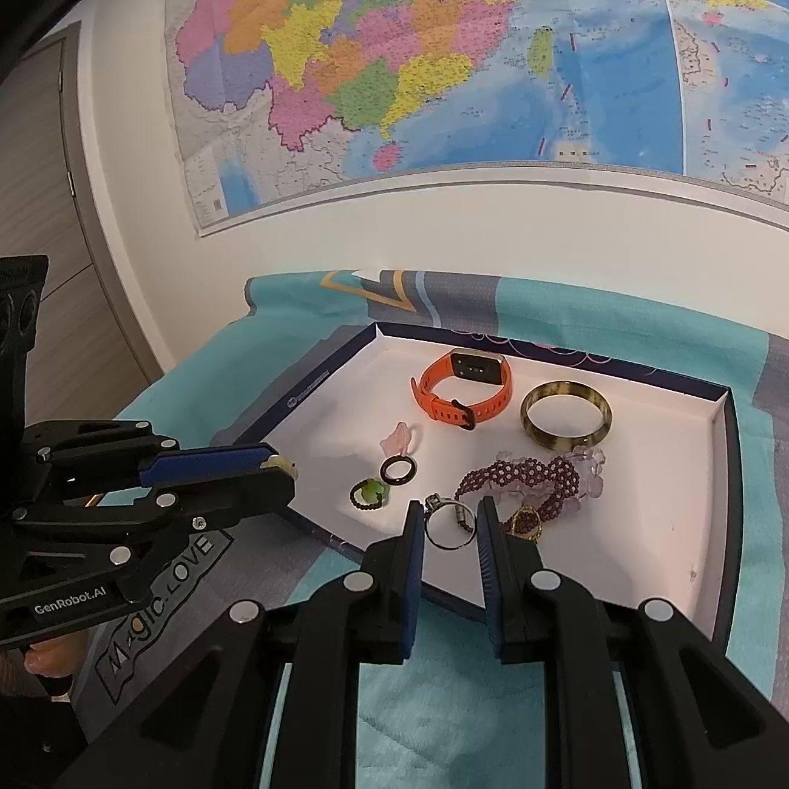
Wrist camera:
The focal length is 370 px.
I'm wondering whether the orange watch @ column 474, row 365 is less wide than 4.8 cm.
no

Q: distance between the map @ column 464, row 102 and the orange watch @ column 474, row 365? Report lengths in centimeters. A rough figure will do. Digits only.
24

What is the depth value of the cloth @ column 468, row 716? Report lengths in centimeters. A rough figure will do. Digits only.
12

